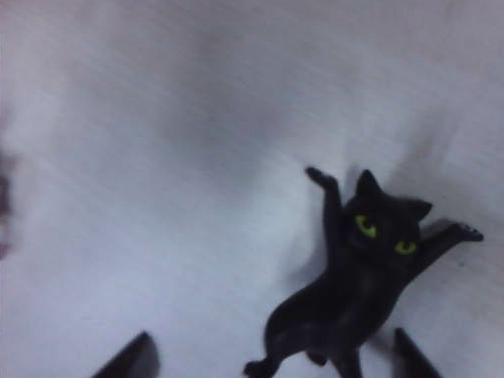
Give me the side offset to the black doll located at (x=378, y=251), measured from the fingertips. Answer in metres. Right by 0.022 m.
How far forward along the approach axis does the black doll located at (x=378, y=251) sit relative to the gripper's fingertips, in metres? 0.013 m.
